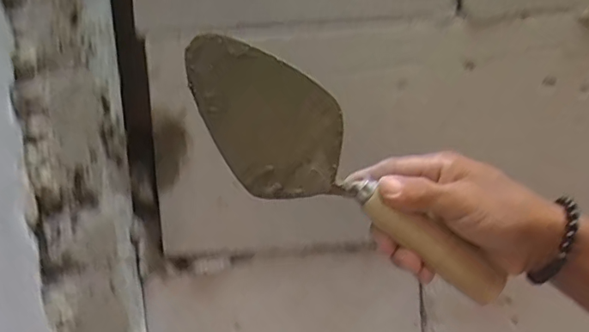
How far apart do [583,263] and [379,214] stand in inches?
5.29

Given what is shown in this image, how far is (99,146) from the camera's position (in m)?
0.431

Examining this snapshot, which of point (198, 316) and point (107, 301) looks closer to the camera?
point (107, 301)

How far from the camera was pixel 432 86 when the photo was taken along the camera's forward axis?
48.0 centimetres

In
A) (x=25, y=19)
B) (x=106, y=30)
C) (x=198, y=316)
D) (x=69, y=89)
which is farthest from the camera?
(x=198, y=316)

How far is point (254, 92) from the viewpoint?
35.7 centimetres

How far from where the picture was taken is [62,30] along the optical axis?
1.248 feet

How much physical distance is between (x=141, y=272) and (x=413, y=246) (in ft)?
0.828

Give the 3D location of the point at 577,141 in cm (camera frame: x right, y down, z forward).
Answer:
(26.4, -2.3, 48.8)

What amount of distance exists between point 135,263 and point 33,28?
0.722 feet

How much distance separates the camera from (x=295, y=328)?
0.492 metres

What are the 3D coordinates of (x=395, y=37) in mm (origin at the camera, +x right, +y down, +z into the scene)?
(89, -114, 464)

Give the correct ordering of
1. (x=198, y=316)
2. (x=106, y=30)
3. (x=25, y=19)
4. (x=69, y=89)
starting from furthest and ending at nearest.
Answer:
1. (x=198, y=316)
2. (x=106, y=30)
3. (x=69, y=89)
4. (x=25, y=19)

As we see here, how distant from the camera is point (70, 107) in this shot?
0.385 m

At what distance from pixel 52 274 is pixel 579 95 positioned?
1.500 feet

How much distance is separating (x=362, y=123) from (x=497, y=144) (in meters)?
0.135

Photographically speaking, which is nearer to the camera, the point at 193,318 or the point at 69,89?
the point at 69,89

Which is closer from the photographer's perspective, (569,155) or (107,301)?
(107,301)

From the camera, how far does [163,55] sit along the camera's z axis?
0.464 metres

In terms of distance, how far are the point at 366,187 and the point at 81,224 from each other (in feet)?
0.699

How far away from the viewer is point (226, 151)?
37.4 centimetres

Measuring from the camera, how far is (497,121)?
499mm

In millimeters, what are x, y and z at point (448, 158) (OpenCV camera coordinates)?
(109, -5, 369)
